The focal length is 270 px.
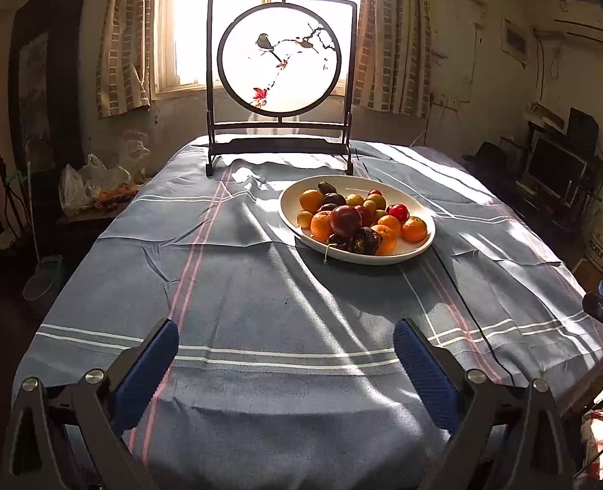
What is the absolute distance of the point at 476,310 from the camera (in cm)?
29.1

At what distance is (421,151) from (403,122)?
482 millimetres

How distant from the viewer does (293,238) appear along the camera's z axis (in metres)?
0.39

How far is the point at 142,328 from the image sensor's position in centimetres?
23.9

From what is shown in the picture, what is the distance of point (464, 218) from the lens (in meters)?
0.51

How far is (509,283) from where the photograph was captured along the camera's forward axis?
325 mm

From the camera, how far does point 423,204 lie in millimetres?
535

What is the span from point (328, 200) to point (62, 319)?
42.3 centimetres

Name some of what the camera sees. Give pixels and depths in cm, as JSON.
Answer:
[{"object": "white oval plate", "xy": [357, 256], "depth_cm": 31.7}, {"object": "blue tablecloth", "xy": [271, 275], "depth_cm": 32.8}, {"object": "fruits", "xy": [355, 219], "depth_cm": 33.5}, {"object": "dark framed round screen", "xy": [282, 57], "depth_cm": 51.5}]

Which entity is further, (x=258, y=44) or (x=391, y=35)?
(x=391, y=35)

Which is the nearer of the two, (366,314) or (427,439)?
(427,439)

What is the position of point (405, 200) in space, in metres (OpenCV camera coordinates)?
(0.197, -0.085, 0.473)

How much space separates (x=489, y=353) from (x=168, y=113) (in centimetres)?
153.4

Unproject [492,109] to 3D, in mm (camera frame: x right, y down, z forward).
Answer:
(1236, -859, 1194)

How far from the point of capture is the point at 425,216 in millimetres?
422

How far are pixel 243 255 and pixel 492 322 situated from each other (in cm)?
34.8

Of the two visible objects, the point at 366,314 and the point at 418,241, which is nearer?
the point at 366,314

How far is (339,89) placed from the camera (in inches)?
46.14
